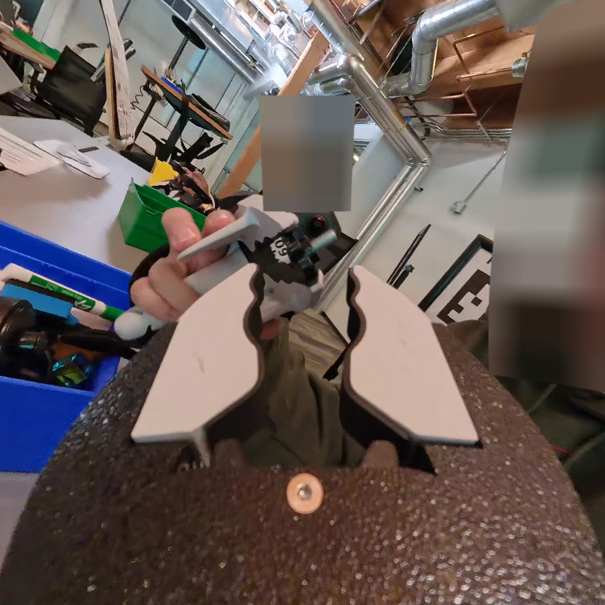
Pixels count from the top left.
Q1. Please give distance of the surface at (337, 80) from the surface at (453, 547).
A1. 424 cm.

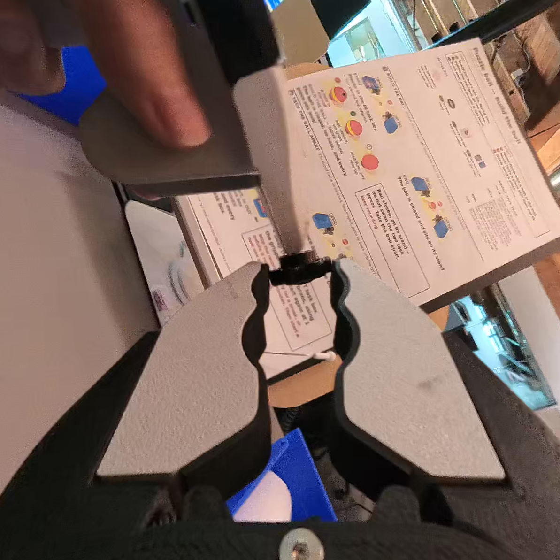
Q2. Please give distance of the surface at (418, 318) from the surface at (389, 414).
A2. 3 cm.

